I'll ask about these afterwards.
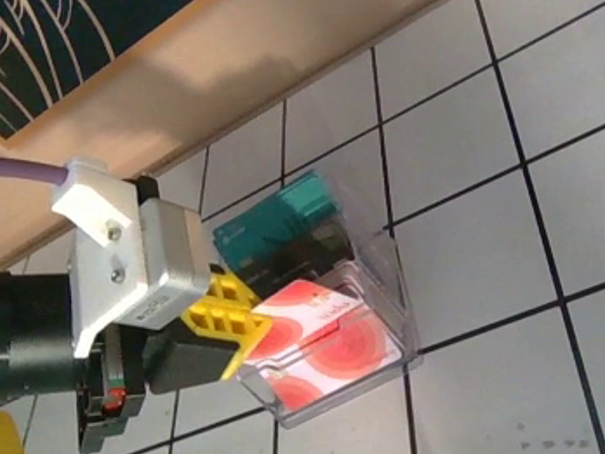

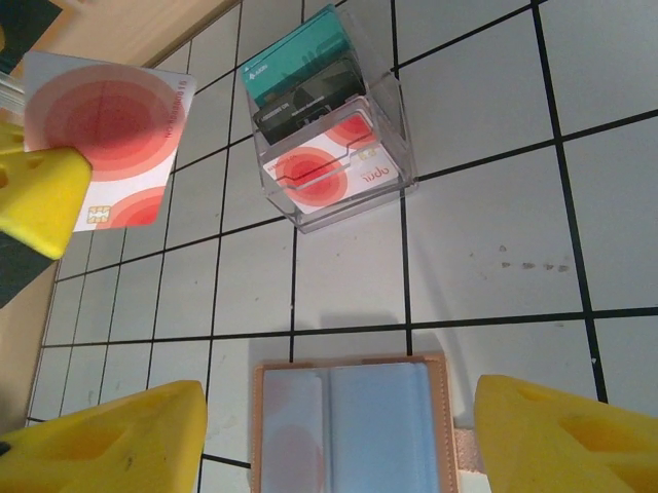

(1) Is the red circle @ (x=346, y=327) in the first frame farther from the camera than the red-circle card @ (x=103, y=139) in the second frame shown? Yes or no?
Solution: yes
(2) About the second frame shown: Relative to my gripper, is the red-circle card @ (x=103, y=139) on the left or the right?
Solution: left
